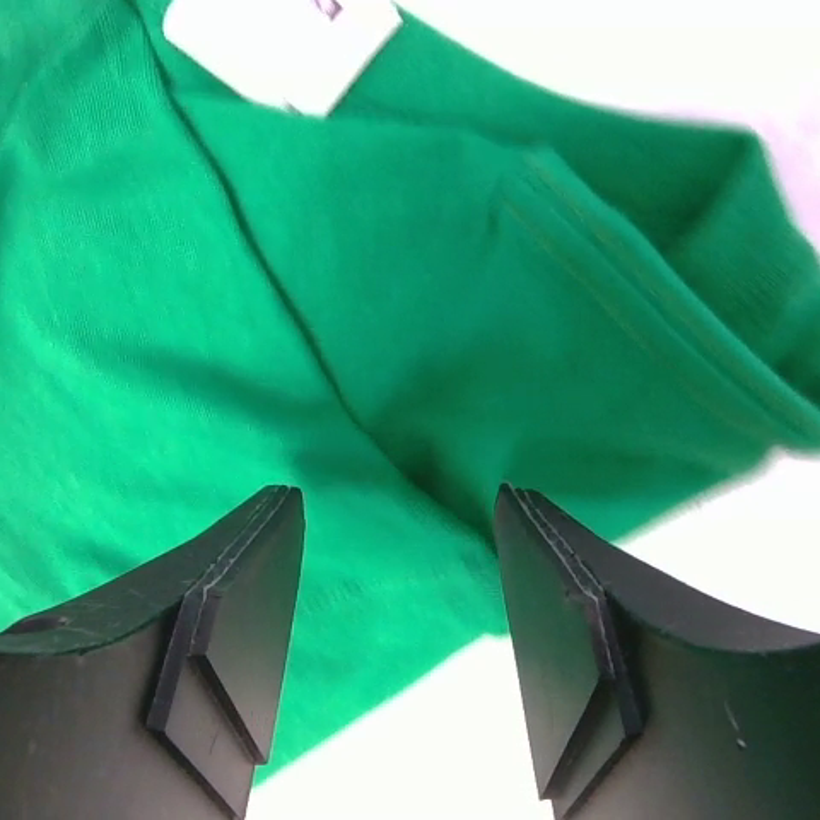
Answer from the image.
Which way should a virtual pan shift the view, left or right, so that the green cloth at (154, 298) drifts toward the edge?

right

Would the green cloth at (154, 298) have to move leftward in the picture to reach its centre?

no

